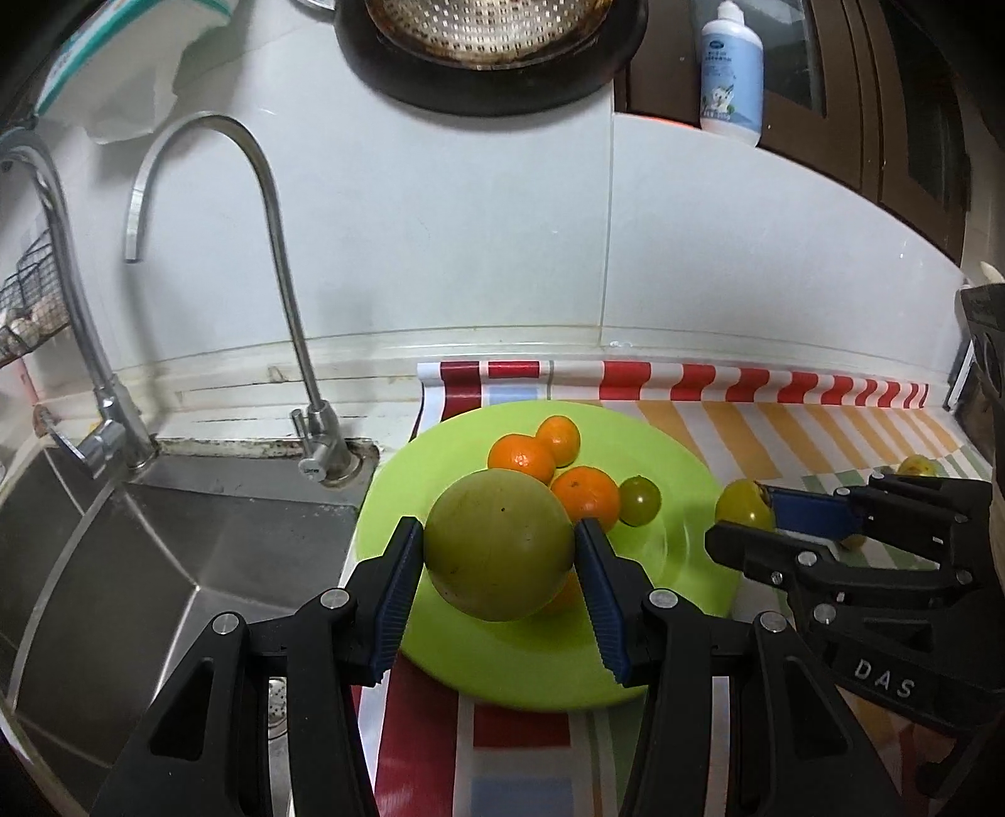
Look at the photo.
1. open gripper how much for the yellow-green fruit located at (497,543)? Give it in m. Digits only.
0.044
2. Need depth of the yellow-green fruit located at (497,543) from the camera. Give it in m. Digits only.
0.099
